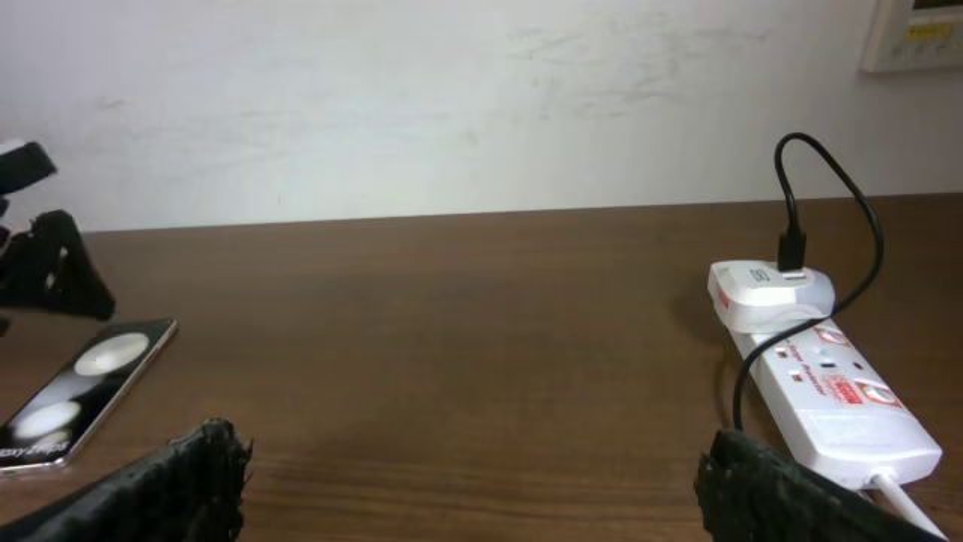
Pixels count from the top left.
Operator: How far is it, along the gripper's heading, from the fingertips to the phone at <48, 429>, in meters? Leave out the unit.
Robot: 0.19
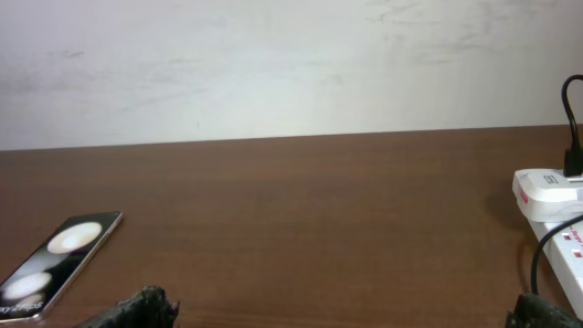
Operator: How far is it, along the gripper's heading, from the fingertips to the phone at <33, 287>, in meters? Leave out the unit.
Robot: 0.20
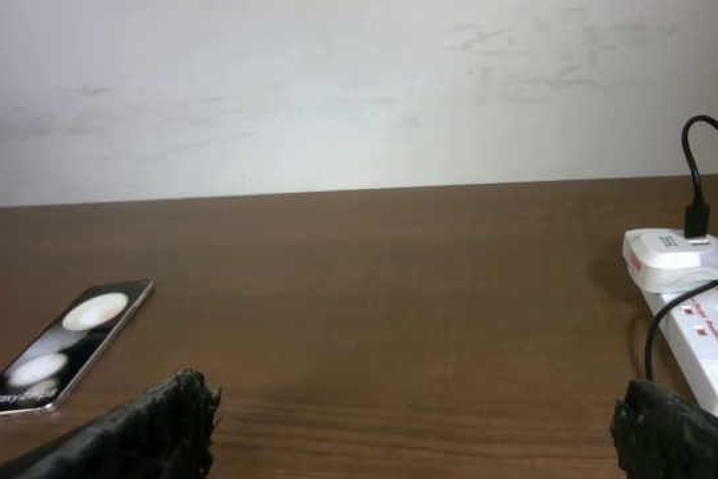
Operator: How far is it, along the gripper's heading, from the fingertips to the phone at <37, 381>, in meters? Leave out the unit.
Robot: 0.19
